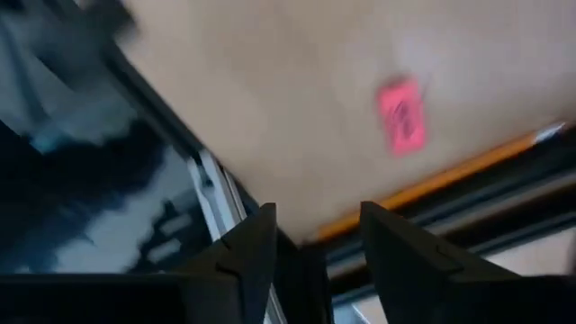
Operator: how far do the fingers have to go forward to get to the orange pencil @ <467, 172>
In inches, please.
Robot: 3.7 in from the fingertips.
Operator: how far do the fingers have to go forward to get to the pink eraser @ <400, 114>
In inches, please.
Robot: 3.3 in from the fingertips.
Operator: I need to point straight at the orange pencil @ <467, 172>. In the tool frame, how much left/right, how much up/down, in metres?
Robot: Move 0.117 m to the right and 0.023 m down.
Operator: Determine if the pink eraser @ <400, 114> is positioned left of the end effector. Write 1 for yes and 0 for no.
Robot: 0
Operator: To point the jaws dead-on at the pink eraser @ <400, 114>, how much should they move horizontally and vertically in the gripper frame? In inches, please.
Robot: To center the pink eraser @ <400, 114> on the tool axis, the gripper moves 2.3 in to the right and 0.8 in up.
